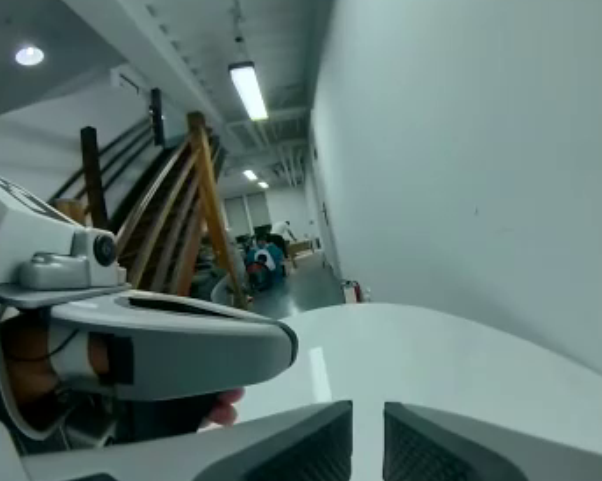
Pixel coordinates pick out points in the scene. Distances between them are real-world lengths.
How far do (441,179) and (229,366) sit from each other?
653 mm

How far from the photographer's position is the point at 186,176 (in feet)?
8.614

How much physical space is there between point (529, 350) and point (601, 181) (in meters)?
0.289

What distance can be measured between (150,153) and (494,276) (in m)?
5.253

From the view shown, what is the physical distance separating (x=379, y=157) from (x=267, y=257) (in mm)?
3620

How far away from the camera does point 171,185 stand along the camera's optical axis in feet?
7.118

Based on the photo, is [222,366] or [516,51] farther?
[516,51]

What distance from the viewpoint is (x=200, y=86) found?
264.4 centimetres

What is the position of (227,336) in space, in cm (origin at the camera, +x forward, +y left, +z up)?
(10.4, 3.1, -3.7)

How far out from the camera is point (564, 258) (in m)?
0.260

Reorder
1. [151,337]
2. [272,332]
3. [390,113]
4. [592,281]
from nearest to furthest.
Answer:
[151,337] → [272,332] → [592,281] → [390,113]

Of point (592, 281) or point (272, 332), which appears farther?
point (592, 281)

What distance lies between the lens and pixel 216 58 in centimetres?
228.5

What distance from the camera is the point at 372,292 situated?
164.2cm

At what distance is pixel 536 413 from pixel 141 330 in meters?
0.402

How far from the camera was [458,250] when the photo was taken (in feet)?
1.853

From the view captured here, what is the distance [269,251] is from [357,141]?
11.136 feet

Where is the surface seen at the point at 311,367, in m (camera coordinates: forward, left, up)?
(0.502, -0.013, -0.255)

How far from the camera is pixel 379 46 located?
82.1 cm

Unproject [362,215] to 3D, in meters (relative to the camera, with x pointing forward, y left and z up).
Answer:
(1.559, -0.358, 0.157)

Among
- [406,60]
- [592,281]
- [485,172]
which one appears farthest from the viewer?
[406,60]

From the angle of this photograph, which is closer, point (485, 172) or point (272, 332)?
point (272, 332)

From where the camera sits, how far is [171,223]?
208.5 cm
